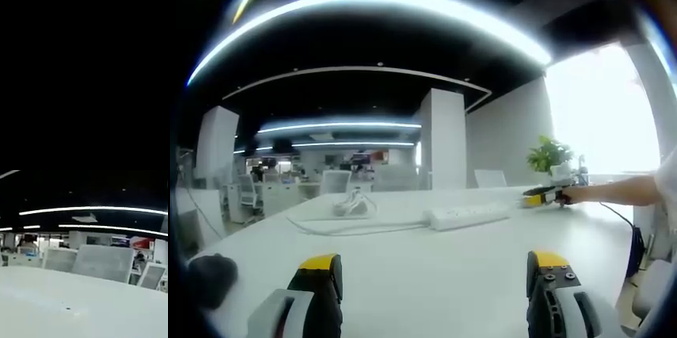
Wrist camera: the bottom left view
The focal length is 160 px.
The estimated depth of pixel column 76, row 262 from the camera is 1217 millimetres.
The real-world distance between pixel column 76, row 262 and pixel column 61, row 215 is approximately 4018 millimetres.
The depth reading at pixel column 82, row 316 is 300 millimetres.
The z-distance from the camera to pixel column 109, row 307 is 390 millimetres.
